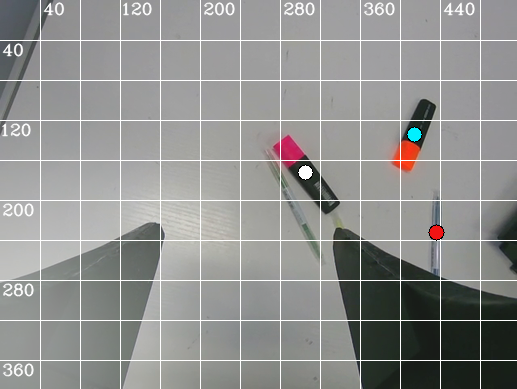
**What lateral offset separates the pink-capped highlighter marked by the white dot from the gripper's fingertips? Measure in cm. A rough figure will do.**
6 to the right

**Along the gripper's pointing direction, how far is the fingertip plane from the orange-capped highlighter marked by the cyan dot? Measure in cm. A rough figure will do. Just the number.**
24

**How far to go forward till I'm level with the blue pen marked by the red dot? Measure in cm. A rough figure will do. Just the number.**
14

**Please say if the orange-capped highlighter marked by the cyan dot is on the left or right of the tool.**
right

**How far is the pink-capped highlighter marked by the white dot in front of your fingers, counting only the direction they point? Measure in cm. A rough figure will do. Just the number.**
18

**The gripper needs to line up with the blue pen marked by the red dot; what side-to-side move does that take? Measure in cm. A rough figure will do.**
23 to the right

